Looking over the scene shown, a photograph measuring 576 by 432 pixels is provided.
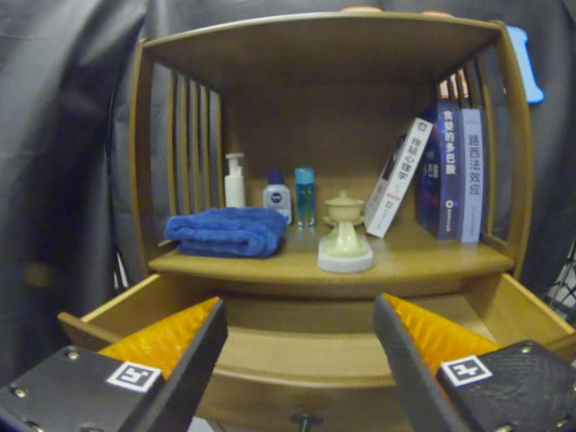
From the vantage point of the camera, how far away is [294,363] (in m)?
0.331

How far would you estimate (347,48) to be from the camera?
398 mm

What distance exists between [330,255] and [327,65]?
0.402 metres

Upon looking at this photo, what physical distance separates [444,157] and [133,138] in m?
0.480

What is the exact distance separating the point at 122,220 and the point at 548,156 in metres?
1.246

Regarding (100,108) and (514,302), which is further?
(100,108)

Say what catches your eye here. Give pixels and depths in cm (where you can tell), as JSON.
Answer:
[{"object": "small white-and-blue bottle", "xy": [278, 195], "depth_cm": 62.3}, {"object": "small dark knob", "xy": [305, 422]}, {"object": "white pump bottle", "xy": [235, 181], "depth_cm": 62.2}, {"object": "countertop", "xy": [419, 260], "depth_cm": 37.7}, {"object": "folded blue towel", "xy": [228, 231], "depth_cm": 42.1}]

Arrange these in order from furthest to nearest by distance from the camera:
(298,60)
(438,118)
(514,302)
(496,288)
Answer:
(298,60) > (438,118) > (496,288) > (514,302)

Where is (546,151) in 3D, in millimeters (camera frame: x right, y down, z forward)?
(719, -183, 556)

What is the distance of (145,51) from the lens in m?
0.356

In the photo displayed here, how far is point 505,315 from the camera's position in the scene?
0.949 feet

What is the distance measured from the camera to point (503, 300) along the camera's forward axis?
30.2cm

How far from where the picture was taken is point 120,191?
0.747 meters

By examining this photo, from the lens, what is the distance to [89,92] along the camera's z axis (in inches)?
24.17

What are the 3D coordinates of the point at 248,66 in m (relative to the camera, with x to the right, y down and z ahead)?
(-0.079, -0.321, 0.485)

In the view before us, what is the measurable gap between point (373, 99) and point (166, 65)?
46.1cm

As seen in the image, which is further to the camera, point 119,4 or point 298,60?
point 119,4

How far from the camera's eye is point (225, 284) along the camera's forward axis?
1.745ft
